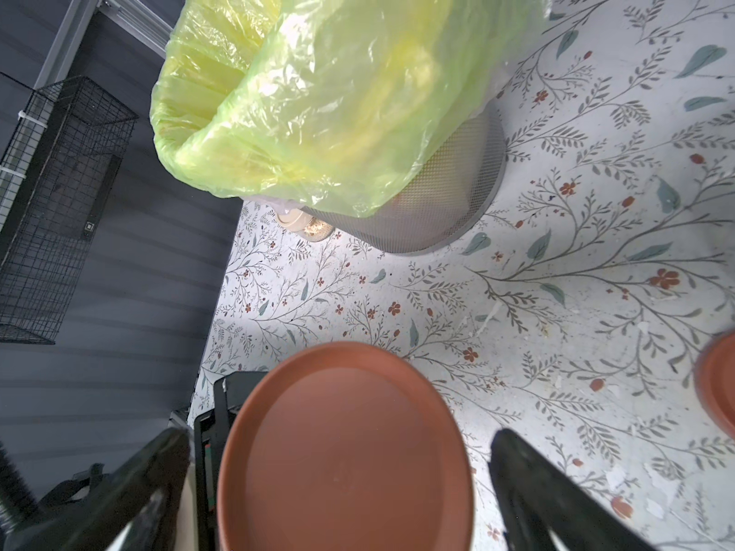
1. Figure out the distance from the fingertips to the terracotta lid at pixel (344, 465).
About 0.9 cm straight-line.
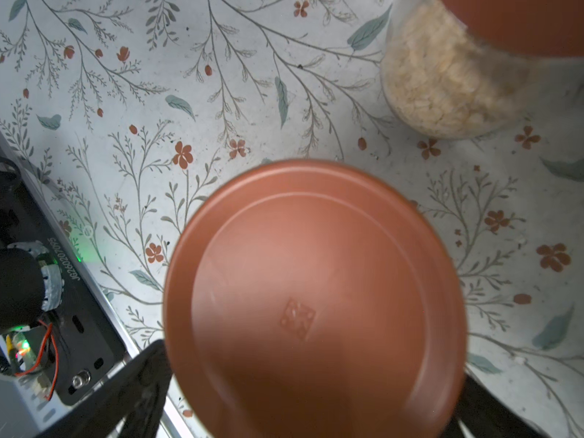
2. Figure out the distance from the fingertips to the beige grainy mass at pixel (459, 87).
About 12.9 cm straight-line.
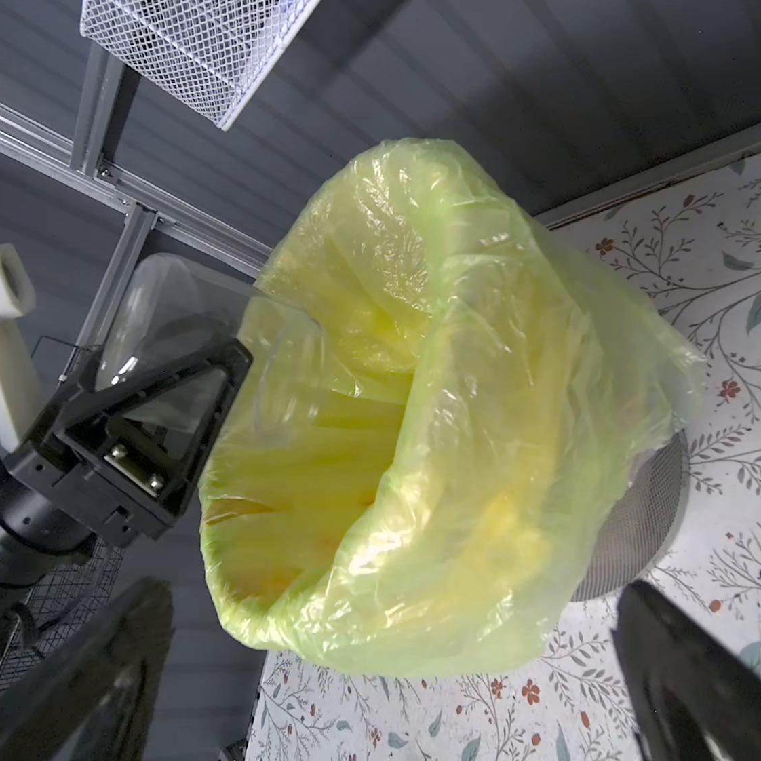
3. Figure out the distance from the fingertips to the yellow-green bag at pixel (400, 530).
About 6.7 cm straight-line.
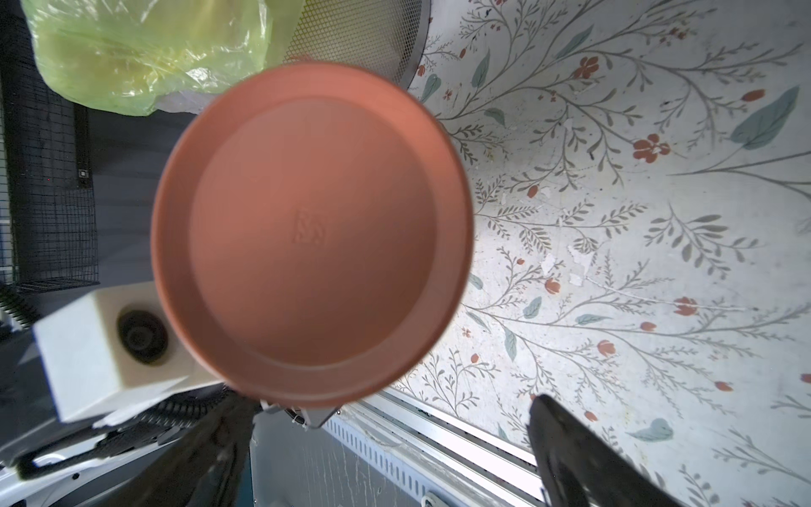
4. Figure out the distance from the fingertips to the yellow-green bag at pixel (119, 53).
About 25.1 cm straight-line.
